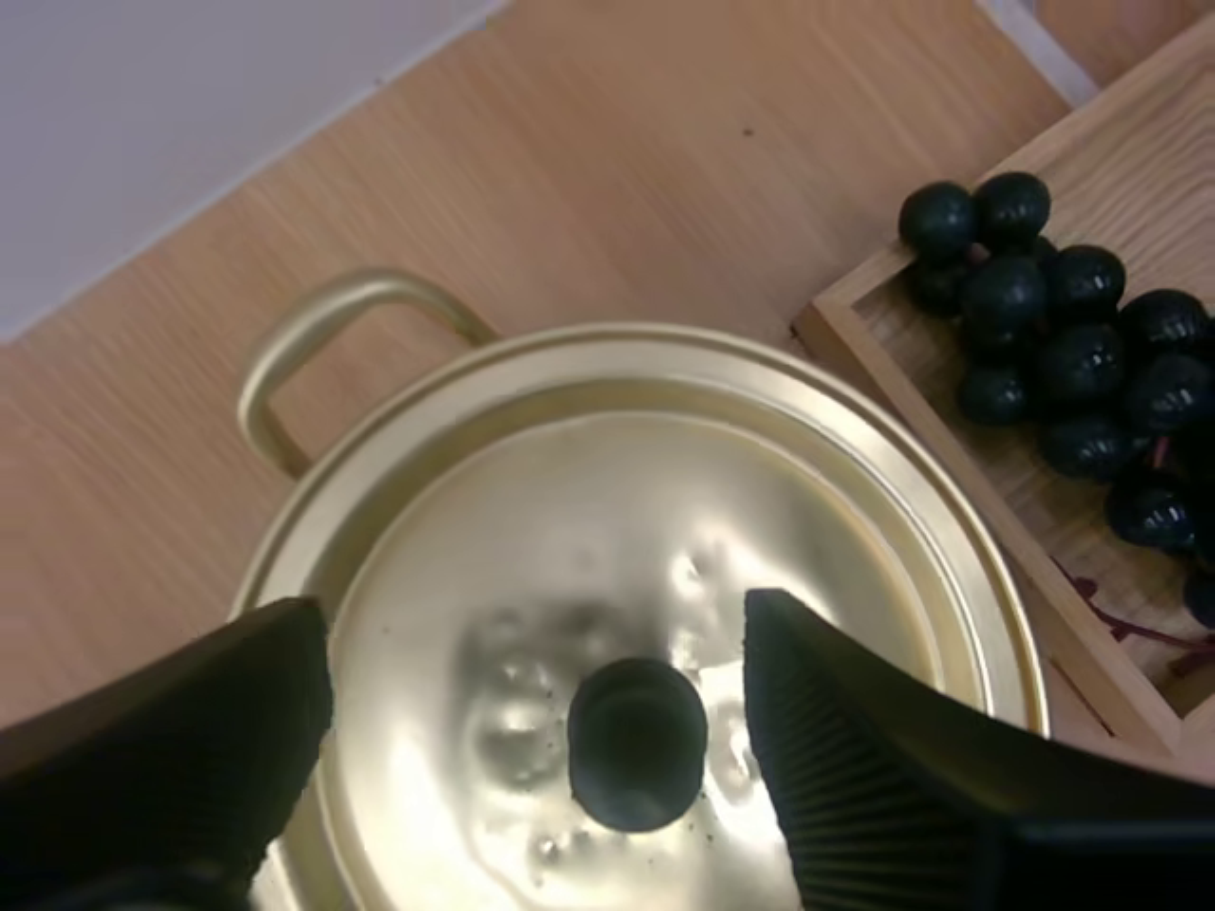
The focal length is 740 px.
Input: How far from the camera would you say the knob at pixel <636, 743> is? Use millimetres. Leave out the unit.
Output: 124
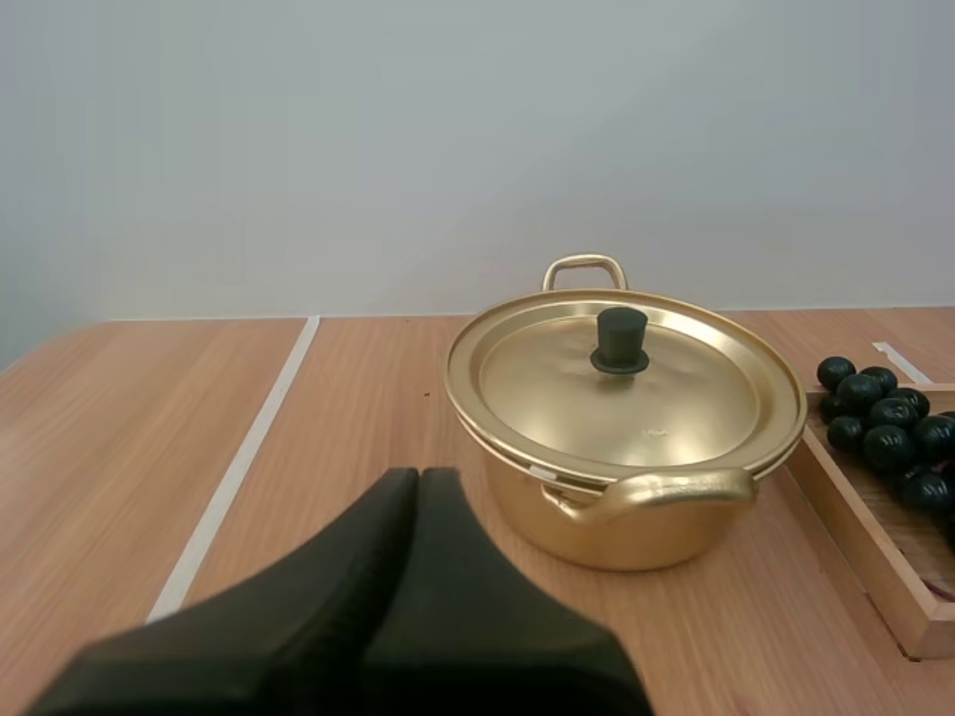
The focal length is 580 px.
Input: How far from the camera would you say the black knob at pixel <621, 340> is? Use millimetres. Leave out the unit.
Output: 270
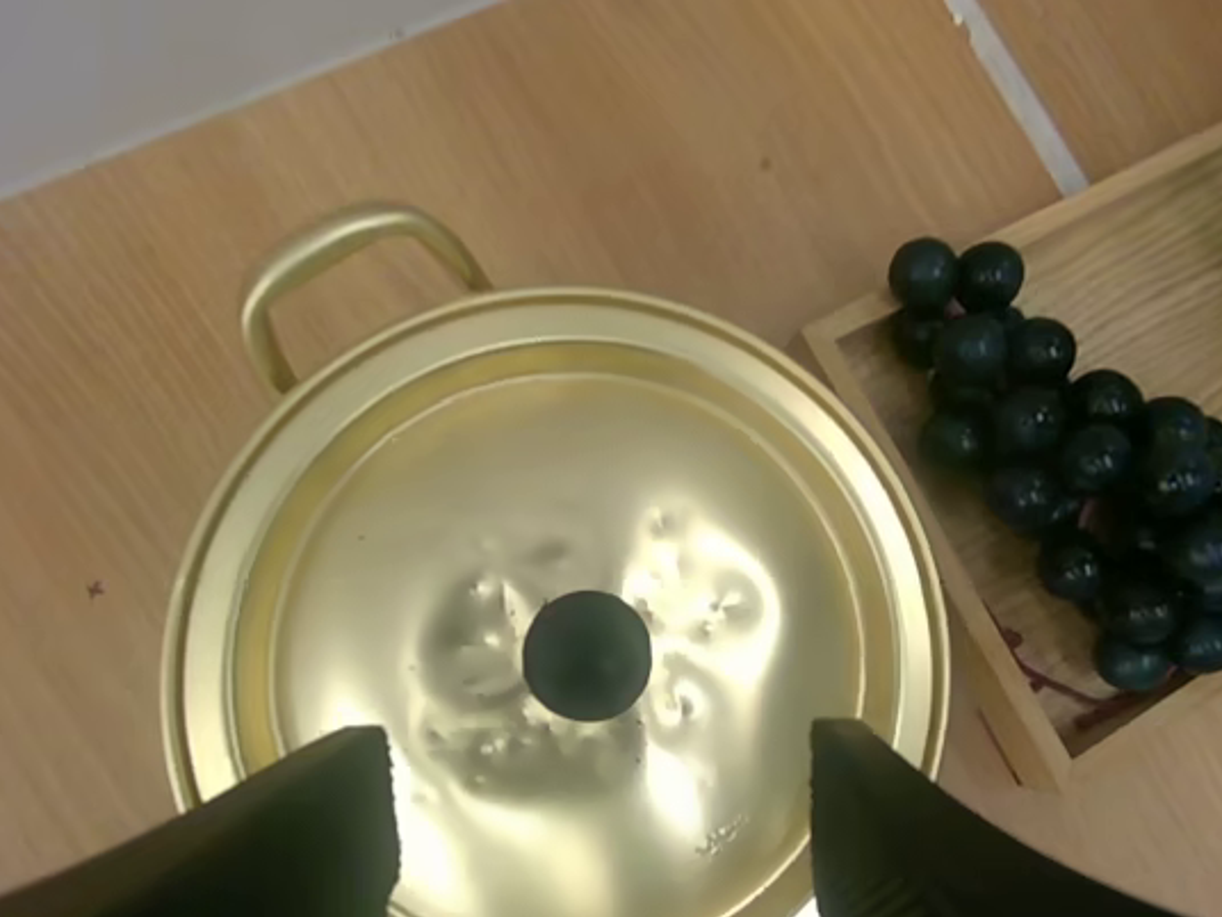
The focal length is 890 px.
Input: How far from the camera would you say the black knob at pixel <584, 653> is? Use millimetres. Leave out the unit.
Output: 170
